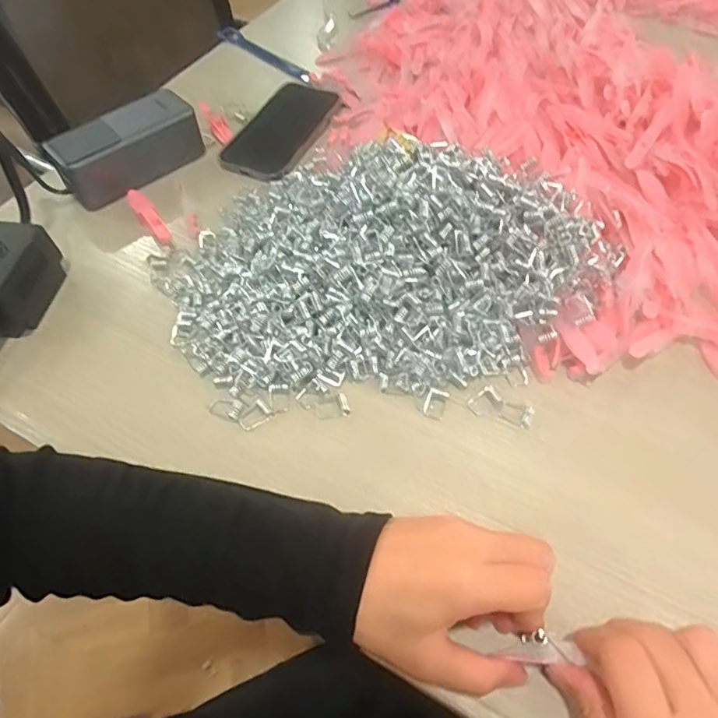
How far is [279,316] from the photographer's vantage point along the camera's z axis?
0.403m

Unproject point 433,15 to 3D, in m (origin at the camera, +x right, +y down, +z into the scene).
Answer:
(0.087, -0.403, 0.645)

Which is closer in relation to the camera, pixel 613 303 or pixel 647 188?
pixel 613 303

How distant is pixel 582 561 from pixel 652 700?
0.102m

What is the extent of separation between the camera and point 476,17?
0.637 m

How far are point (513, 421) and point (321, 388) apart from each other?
0.444 ft

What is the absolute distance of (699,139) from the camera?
461mm

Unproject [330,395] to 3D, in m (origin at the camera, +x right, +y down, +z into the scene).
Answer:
(-0.020, 0.026, 0.387)

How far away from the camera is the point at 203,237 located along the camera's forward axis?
1.522 feet

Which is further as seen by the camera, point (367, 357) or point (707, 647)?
point (367, 357)

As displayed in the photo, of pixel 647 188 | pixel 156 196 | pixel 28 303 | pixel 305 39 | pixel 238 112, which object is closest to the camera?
pixel 28 303

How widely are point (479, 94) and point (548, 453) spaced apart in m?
0.350

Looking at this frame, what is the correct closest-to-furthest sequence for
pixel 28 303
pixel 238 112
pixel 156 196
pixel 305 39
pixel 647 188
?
1. pixel 28 303
2. pixel 647 188
3. pixel 156 196
4. pixel 238 112
5. pixel 305 39

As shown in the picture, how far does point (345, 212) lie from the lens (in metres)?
0.418

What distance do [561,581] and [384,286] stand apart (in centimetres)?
22.1

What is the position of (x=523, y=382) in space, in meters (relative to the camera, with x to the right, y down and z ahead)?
(0.117, 0.017, 0.390)

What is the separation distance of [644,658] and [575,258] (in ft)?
0.860

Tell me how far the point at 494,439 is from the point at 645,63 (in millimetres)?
400

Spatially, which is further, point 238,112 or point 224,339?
point 238,112

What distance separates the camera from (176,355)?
1.337ft

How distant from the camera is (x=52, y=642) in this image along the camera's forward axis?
926 millimetres

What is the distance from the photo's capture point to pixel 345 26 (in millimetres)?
670

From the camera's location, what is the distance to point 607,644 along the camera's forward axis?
249 mm
